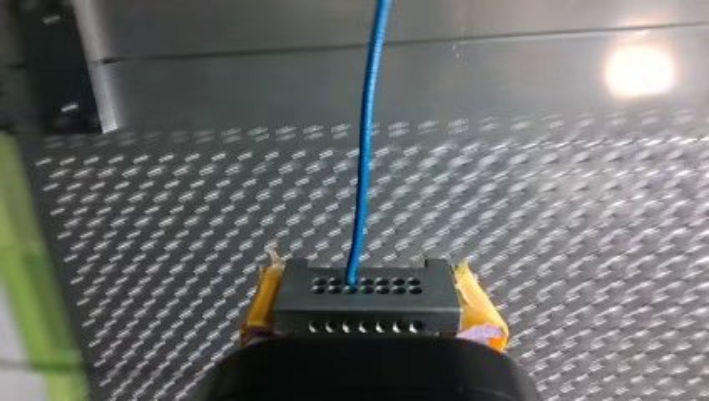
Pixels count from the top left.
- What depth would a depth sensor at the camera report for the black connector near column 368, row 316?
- around 108 millimeters
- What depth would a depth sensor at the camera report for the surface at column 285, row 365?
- around 77 millimeters
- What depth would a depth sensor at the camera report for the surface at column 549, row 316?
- around 375 millimeters
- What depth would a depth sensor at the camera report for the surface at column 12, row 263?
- around 419 millimeters
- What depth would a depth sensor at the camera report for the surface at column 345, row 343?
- around 82 millimeters
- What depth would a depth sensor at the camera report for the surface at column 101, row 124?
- around 364 millimeters
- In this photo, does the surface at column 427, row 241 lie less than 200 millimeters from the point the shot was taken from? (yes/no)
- no
